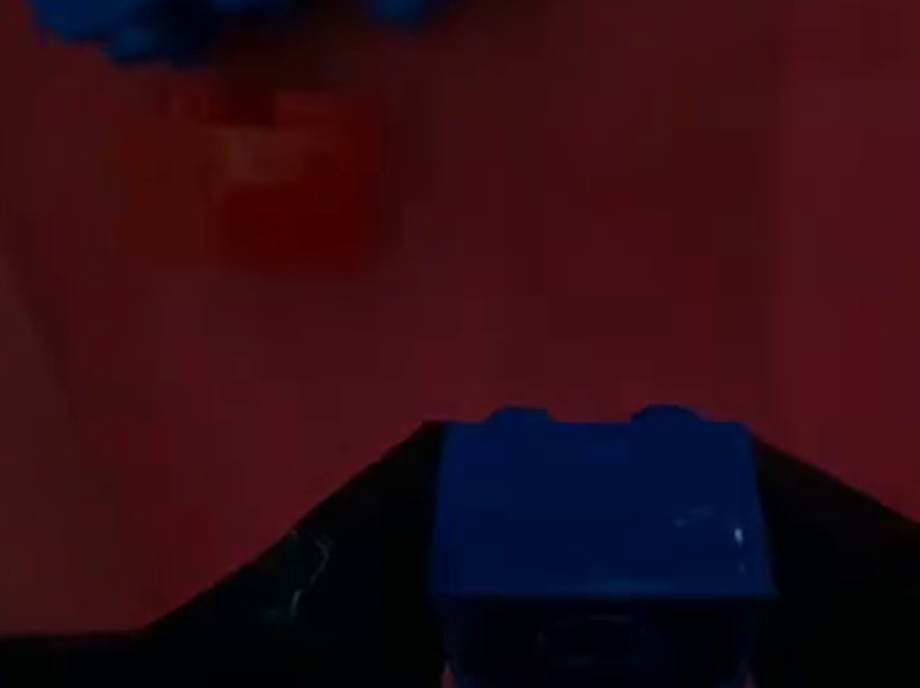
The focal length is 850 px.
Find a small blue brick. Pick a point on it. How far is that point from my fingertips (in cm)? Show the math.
Where the fingertips would meet: pixel (594, 455), depth ~ 10.9 cm
Small blue brick: pixel (598, 543), depth ~ 7.5 cm
Ahead = object depth - fingertip depth = 7.5 - 10.9 = -3.4 cm
Right of the fingertips ~ -0.3 cm
Down from the fingertips ~ 0.2 cm
Total distance = sqrt(ahead**2 + right**2 + down**2) = sqrt((-3.4)**2 + (-0.3)**2 + 0.2**2) = 3.4 cm
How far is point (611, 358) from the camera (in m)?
0.153
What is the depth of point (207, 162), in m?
0.120
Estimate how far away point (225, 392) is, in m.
0.159
